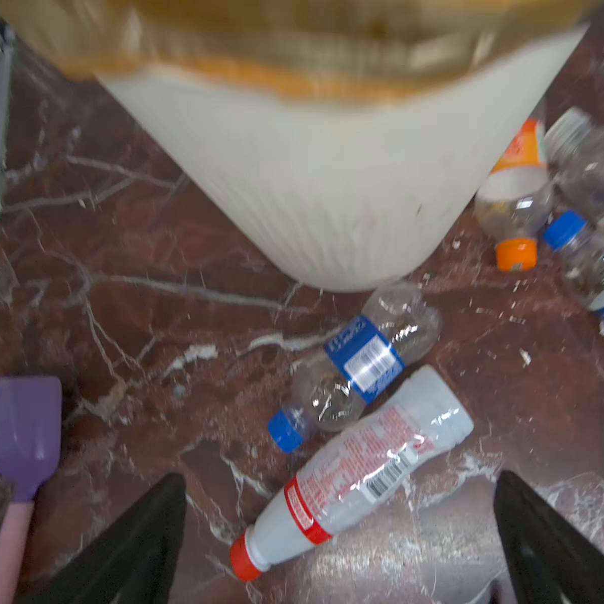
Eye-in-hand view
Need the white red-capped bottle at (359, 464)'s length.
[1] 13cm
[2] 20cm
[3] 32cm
[2]
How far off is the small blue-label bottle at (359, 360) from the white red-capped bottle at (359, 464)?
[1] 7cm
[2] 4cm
[1]
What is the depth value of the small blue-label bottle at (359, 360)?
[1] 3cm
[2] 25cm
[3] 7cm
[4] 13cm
[2]
